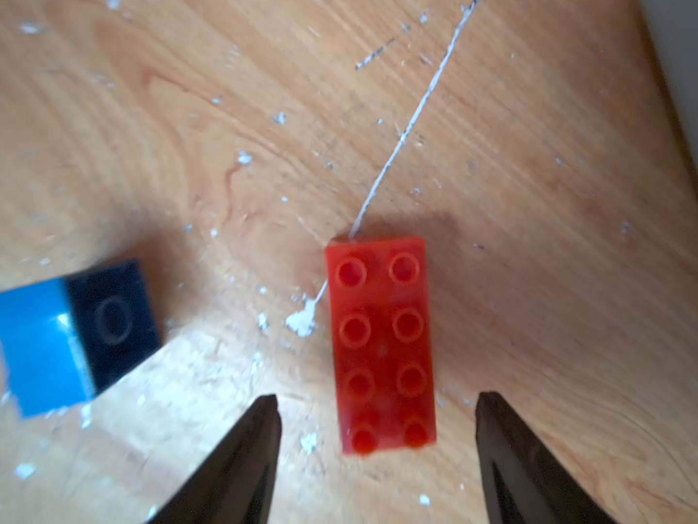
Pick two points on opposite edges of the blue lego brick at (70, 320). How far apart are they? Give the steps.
True size ~ 3.1 cm
Edge pixels: (59, 278), (92, 397)
Size in the image = sqrt((92 - 59)**2 + (397 - 278)**2) = 123 px
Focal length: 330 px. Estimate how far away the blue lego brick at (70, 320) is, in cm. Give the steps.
Distance = focal length * true size / size in the image = 330 * 3.1 / 123 = 8.3 cm
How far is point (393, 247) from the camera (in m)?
0.102
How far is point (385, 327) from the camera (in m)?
0.102
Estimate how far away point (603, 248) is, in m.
0.128
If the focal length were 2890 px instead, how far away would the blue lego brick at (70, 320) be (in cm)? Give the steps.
Distance = focal length * true size / size in the image = 2890 * 3.1 / 123 = 72.8 cm
